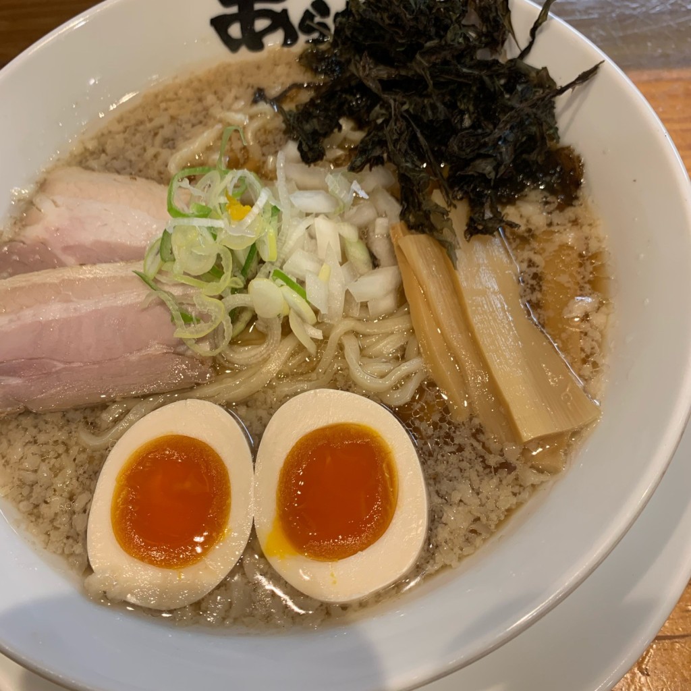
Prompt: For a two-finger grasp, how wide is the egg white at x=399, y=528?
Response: 43 millimetres.

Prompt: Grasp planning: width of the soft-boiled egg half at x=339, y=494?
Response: 42 millimetres.

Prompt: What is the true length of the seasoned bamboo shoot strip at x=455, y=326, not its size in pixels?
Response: 61 millimetres.

